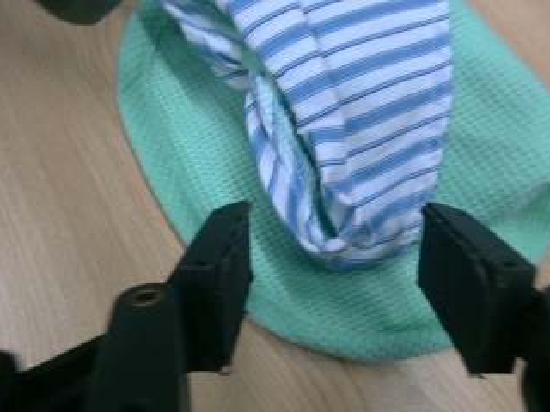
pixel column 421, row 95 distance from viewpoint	11.2 centimetres
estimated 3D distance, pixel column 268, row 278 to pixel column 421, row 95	7.7 centimetres
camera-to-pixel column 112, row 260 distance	13.0 centimetres
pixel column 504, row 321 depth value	6.6 centimetres
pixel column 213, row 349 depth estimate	7.2 centimetres
